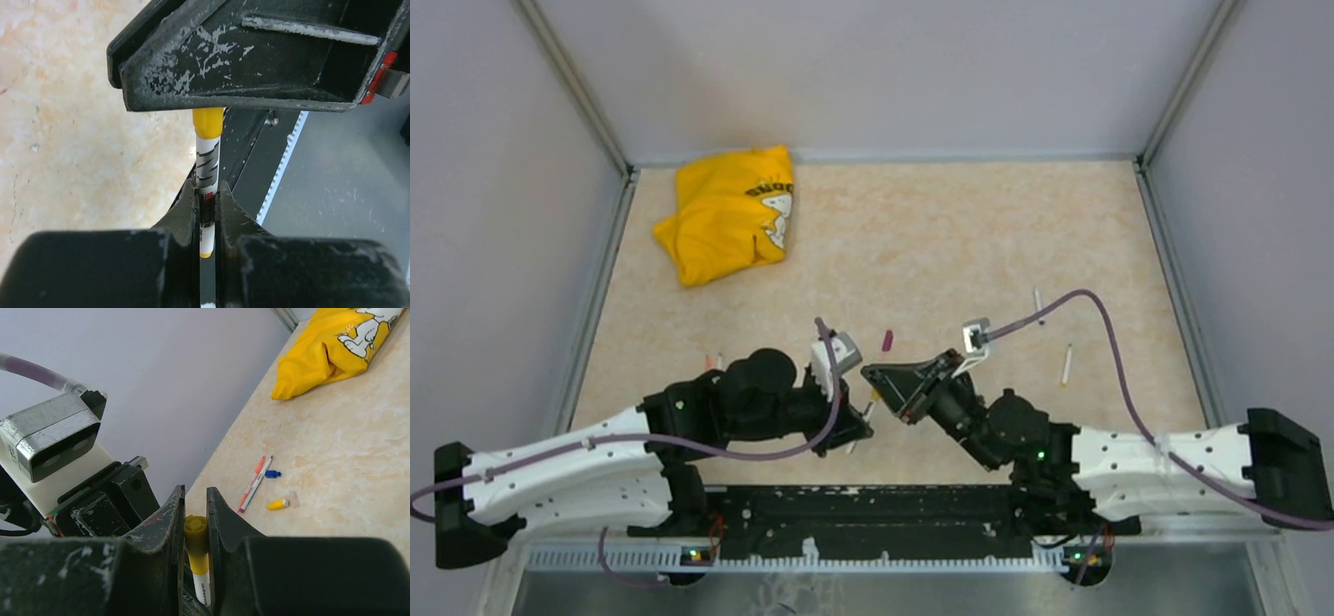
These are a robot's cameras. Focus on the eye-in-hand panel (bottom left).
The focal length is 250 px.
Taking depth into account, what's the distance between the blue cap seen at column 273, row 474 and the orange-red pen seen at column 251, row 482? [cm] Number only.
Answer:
5.8
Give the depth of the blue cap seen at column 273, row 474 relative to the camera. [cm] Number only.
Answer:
48.1
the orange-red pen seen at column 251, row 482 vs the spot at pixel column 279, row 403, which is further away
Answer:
spot at pixel column 279, row 403
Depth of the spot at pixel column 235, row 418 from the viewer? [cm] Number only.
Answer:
82.2
